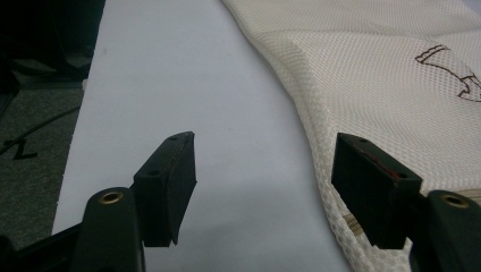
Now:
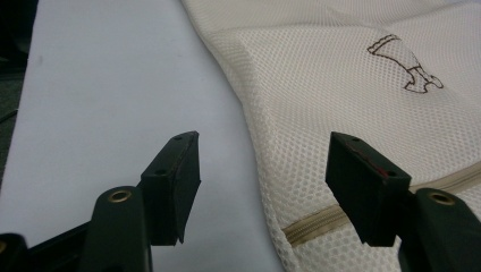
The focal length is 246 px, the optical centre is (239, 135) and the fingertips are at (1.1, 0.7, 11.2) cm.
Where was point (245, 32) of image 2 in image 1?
[296, 34]
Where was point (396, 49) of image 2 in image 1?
[447, 58]
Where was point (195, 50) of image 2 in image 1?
[244, 50]
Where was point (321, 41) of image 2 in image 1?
[370, 47]
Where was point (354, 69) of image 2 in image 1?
[404, 76]
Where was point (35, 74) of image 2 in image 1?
[99, 65]
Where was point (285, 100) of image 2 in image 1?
[339, 99]
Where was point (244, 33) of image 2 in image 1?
[295, 34]
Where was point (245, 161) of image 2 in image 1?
[302, 159]
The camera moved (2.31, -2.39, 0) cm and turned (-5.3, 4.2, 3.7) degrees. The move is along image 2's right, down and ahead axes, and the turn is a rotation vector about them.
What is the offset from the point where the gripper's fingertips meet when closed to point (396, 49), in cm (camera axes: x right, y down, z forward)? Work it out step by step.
In image 1: (447, 58)
Lens distortion: small
With the camera's turn undone = (447, 58) rotated by (5.3, -4.2, -3.7) degrees = (419, 25)
Shift in y = 25 - 49 = -24 px
Pixels from centre = 25 - 135 = -110 px
Depth = (focal length * move down - pixels from centre * move ahead) / shift = (246 * (-2.39) - (-110) * 0) / (-24) = (-587.94 - 0) / (-24) = -587.94 / (-24) = 24.5 cm
Right of the camera: about 15.8 cm
Down from the camera: about -8.7 cm
Offset = (right, down, depth) - fingertips = (15.8, -8.7, 24.5) - (1.1, 0.7, 11.2) = (14.7, -9.4, 13.3) cm
If I closed now, would that point be between the fingertips? no
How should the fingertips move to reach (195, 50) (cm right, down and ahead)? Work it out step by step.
In image 1: (244, 50)
Lens distortion: small
With the camera's turn undone = (244, 50) rotated by (5.3, -4.2, -3.7) degrees = (219, 24)
Shift in y = 24 - 50 = -26 px
Pixels from centre = 24 - 135 = -111 px
Depth = (focal length * move down - pixels from centre * move ahead) / shift = (246 * (-2.39) - (-111) * 0) / (-26) = (-587.94 - 0) / (-26) = -587.94 / (-26) = 22.6 cm
Right of the camera = (x - centre x) * depth / focal length = (195 - 239) * 22.6 / 246 = -4.0 cm
Down from the camera = (y - centre y) * depth / focal length = (50 - 135) * 22.6 / 246 = -7.8 cm
Offset = (right, down, depth) - fingertips = (-4.0, -7.8, 22.6) - (1.1, 0.7, 11.2) = (-5.1, -8.5, 11.4) cm
If I closed now, would that point be between the fingertips? no
